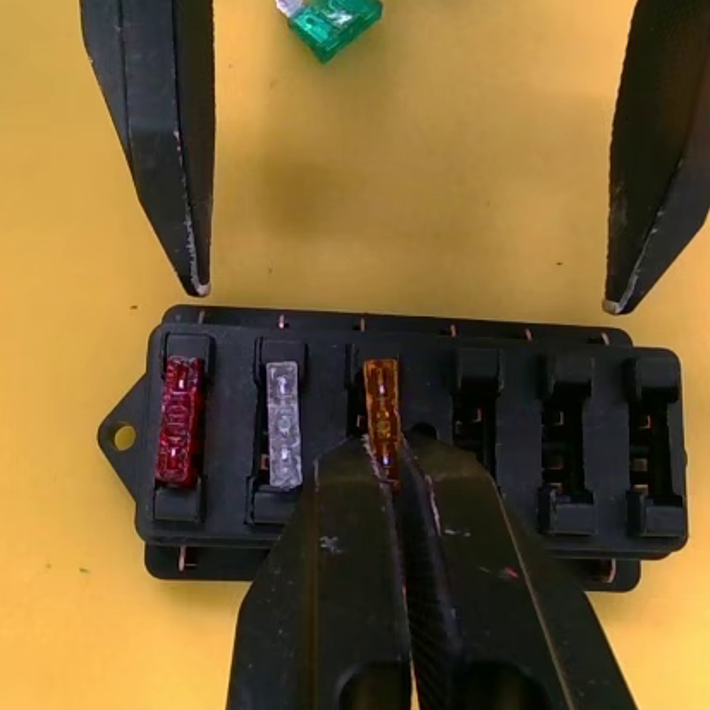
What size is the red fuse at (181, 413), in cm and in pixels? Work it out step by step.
True size: about 1.9 cm
Edge pixels: (175, 485), (187, 358)
Size in pixels = sqrt((187 - 175)^2 + (485 - 358)^2) = 128 px
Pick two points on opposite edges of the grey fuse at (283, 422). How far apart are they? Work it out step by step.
True size: about 1.9 cm
Edge pixels: (281, 361), (286, 488)
Size in pixels = sqrt((286 - 281)^2 + (488 - 361)^2) = 127 px
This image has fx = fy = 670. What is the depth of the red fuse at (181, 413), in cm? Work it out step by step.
Depth = focal length * true size / size in pixels = 670 * 1.9 / 128 = 9.9 cm
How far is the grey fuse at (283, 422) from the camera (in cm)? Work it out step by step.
Depth = focal length * true size / size in pixels = 670 * 1.9 / 127 = 10.0 cm
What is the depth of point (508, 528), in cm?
7.0
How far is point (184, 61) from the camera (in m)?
0.093
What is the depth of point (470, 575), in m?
0.064
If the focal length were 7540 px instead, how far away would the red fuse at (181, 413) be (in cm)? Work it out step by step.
Depth = focal length * true size / size in pixels = 7540 * 1.9 / 128 = 111.9 cm
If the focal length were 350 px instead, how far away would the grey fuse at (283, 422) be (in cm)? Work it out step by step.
Depth = focal length * true size / size in pixels = 350 * 1.9 / 127 = 5.2 cm
